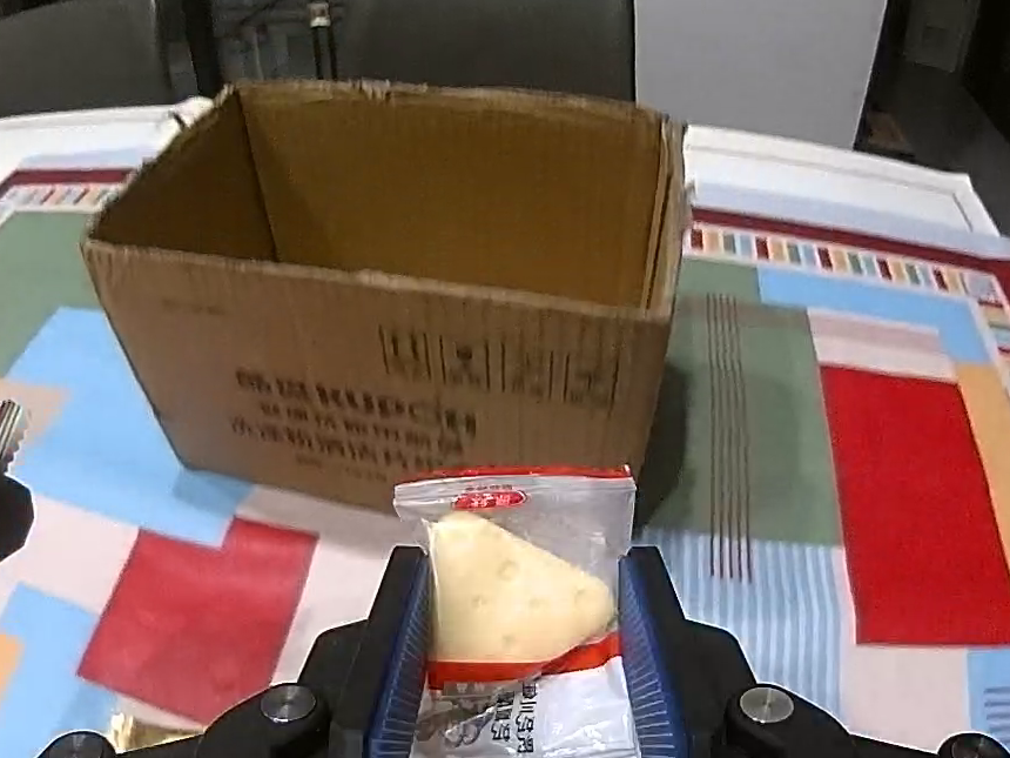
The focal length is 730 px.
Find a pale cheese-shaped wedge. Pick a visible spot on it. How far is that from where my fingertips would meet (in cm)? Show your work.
Where the fingertips would meet: at (529, 572), depth ≈ 12.9 cm
Pale cheese-shaped wedge: at (510, 599), depth ≈ 11.0 cm
Forward = object depth − fingertip depth = 11.0 − 12.9 = -1.9 cm
Right of the fingertips ≈ -0.3 cm
Down from the fingertips ≈ -0.1 cm
Straight-line distance = √(forward² + right² + down²) = √((-1.9)² + (-0.3)² + (-0.1)²) = 1.9 cm
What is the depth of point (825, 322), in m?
0.44
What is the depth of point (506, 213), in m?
0.36
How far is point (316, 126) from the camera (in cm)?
34.9
